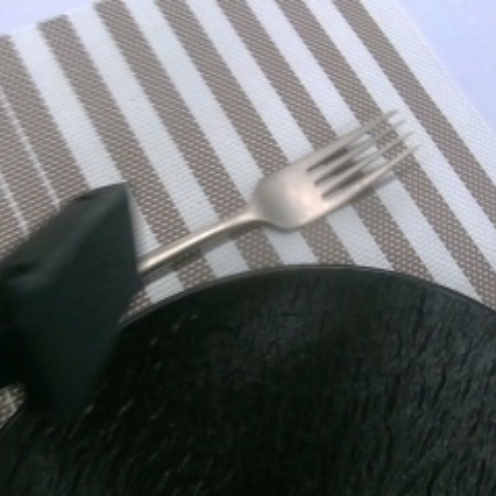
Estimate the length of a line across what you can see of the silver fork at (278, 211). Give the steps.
Physical span ≈ 2.1 cm
Edge pixels: (261, 180), (288, 230)
Apparent span = √((288 - 261)² + (230 - 180)²) = 57 px
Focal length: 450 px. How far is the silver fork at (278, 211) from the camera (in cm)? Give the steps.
Distance from the camera = focal length × physical span / apparent span = 450 × 2.1 / 57 = 16.6 cm
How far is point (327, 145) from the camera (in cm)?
17.4
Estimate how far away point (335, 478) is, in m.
0.129
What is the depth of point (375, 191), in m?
0.172
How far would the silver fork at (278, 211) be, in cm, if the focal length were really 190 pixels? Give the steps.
Distance from the camera = focal length × physical span / apparent span = 190 × 2.1 / 57 = 7.0 cm
